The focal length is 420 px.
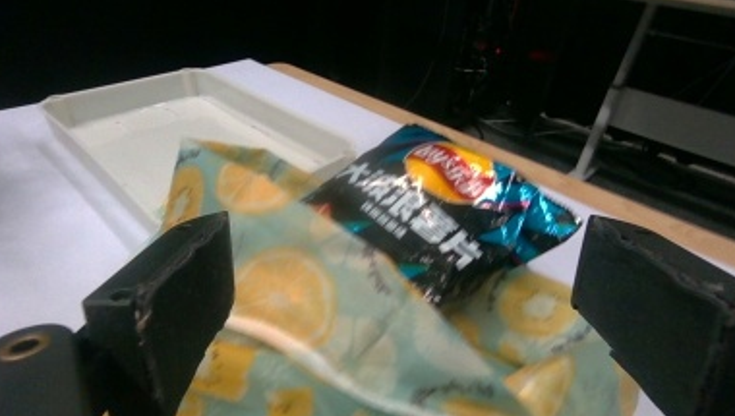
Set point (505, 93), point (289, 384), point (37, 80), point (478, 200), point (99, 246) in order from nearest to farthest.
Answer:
1. point (289, 384)
2. point (478, 200)
3. point (99, 246)
4. point (37, 80)
5. point (505, 93)

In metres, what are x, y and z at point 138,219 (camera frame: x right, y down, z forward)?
(-0.203, 0.010, 0.367)

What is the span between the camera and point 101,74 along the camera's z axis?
123.8 centimetres

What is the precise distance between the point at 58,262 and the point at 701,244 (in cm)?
59.0

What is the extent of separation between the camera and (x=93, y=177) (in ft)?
1.383

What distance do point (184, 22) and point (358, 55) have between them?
2.049ft

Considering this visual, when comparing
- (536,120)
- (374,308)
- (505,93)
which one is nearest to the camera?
(374,308)

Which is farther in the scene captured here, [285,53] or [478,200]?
[285,53]

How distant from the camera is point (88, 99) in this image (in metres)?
0.500

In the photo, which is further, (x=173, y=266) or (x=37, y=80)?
(x=37, y=80)

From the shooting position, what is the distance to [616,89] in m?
1.495

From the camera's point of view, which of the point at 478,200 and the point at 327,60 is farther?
the point at 327,60

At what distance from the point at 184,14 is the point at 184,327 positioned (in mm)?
1489

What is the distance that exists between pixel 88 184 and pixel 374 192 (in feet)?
1.032

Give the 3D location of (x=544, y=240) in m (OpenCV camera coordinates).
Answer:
(0.106, 0.020, 0.254)

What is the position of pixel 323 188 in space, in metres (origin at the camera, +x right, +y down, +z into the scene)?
(-0.029, -0.013, 0.283)

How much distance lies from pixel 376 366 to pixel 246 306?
0.063 metres

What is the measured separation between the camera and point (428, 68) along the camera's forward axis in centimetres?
162.1

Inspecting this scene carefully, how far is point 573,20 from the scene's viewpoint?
174.2cm

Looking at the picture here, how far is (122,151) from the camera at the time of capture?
18.15 inches

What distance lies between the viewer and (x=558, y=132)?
6.637 ft

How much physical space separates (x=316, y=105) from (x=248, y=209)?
1.405 feet

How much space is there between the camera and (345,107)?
0.603 m
